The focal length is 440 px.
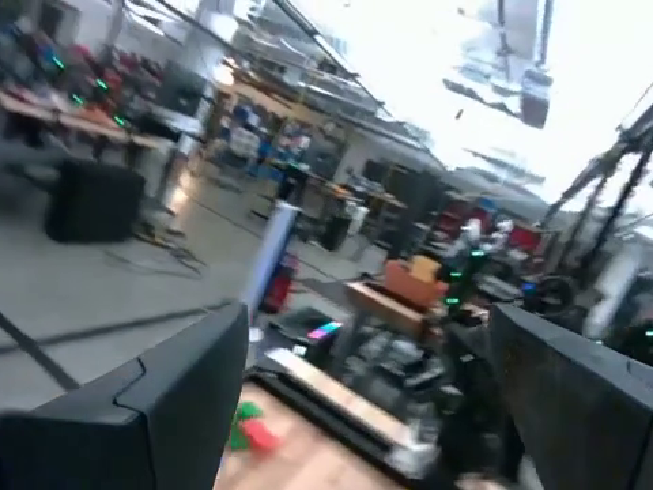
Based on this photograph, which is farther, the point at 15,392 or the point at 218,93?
the point at 218,93

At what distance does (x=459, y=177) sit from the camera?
16.499 feet

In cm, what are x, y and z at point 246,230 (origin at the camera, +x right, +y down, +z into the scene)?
(-100.0, -17.9, 557.6)

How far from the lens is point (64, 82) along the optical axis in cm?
350.6

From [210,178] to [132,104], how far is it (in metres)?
1.790

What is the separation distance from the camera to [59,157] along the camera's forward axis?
3.326 meters

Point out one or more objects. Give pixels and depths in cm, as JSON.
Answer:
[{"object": "table", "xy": [289, 456], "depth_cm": 65.9}]

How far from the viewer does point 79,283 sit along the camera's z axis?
109.40 inches

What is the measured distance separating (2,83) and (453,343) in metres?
3.658

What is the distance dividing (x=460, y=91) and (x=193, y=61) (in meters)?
2.976

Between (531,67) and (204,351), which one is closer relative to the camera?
(204,351)

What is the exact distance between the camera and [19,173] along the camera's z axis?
11.509 ft

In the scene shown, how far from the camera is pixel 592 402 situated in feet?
0.226

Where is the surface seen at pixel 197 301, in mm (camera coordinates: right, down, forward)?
(-947, 417, 3258)

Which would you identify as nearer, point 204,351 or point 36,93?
point 204,351

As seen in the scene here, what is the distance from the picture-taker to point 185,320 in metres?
2.911

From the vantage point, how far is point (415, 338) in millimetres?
1792

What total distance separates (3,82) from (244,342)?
3.872 metres
